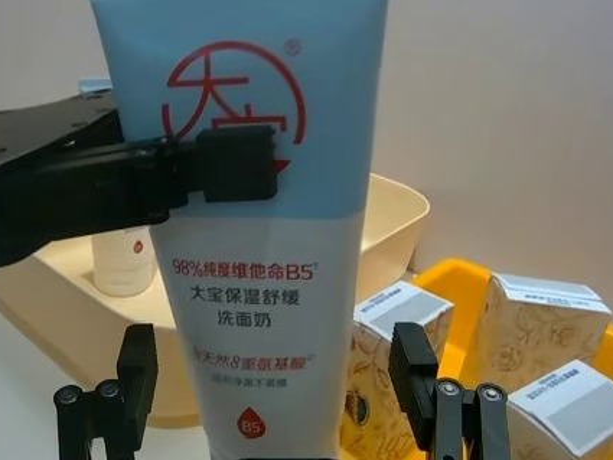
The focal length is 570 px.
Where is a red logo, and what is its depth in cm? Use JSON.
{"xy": [245, 64], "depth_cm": 13.5}
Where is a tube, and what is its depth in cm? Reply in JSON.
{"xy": [271, 42], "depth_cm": 13.2}
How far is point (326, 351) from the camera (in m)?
0.174
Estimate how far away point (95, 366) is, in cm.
35.9
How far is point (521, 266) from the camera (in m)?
0.492
